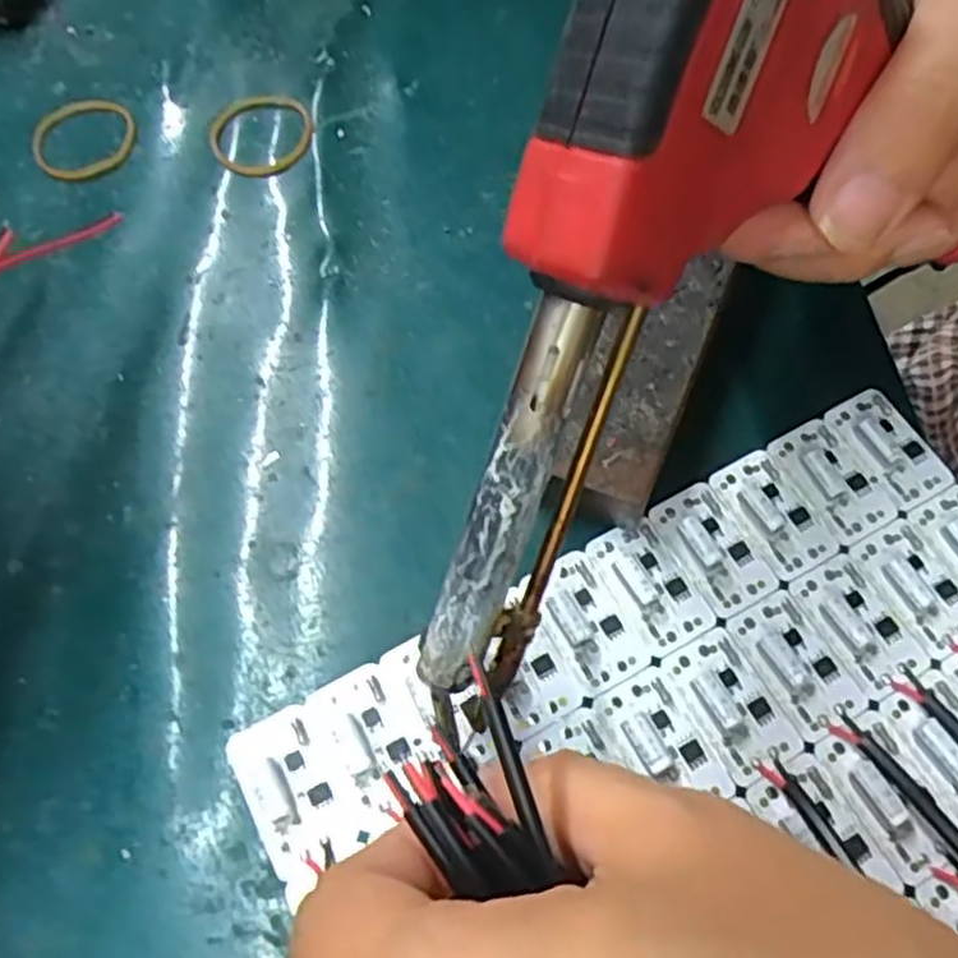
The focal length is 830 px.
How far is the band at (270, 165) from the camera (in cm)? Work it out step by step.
Edges: (208, 135), (314, 135)
Actual size ≈ 3.6 cm
Size in pixels = 314 − 208 = 106 px
Depth = focal length × actual size / size in pixels = 830 × 3.6 / 106 = 28.2 cm
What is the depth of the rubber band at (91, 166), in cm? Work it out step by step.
Edges: (31, 139), (136, 139)
Actual size ≈ 3.6 cm
Size in pixels = 136 − 31 = 105 px
Depth = focal length × actual size / size in pixels = 830 × 3.6 / 105 = 28.5 cm
